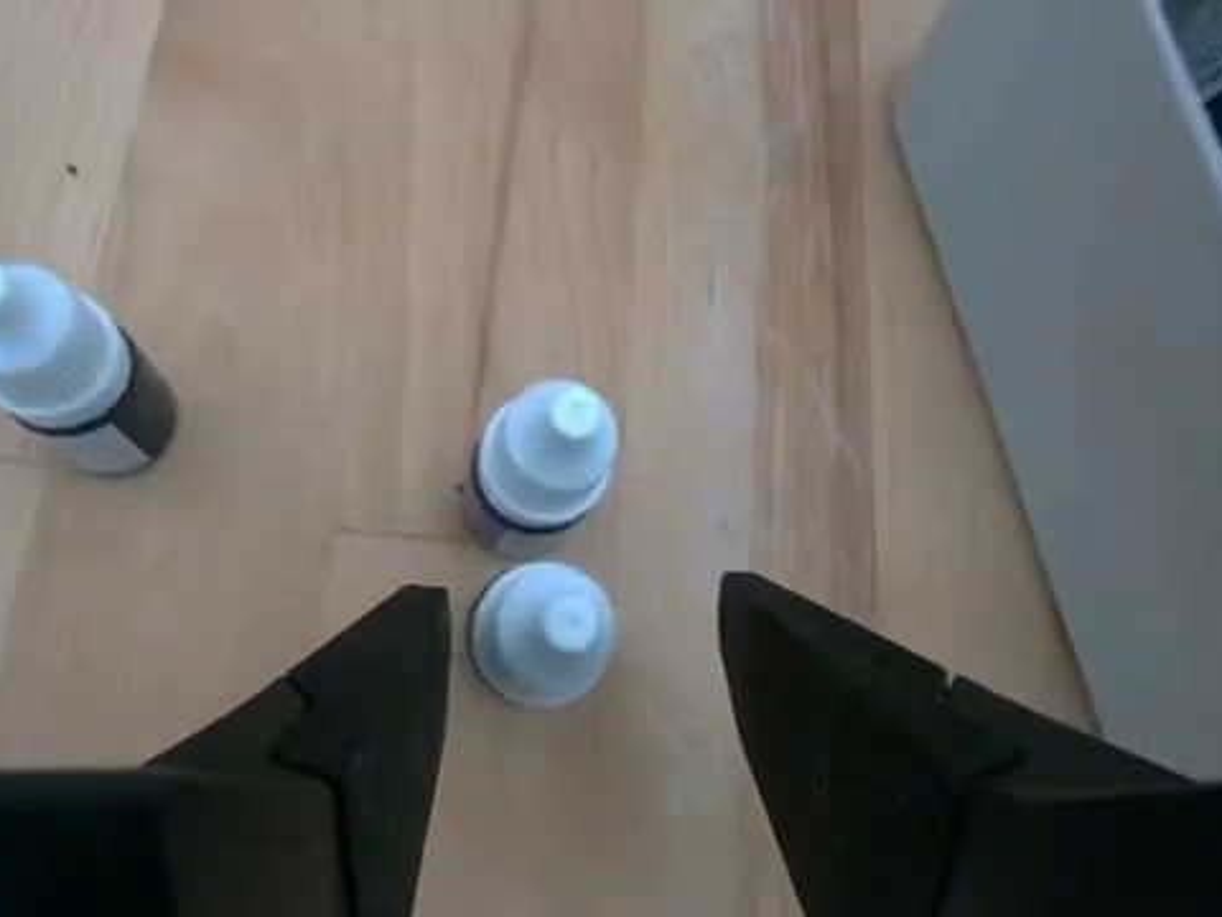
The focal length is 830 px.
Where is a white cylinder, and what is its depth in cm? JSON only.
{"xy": [540, 620], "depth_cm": 9.2}
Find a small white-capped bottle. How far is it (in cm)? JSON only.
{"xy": [59, 365], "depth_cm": 9.9}
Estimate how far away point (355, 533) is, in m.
0.134
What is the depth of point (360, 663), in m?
0.078
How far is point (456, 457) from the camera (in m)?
0.140
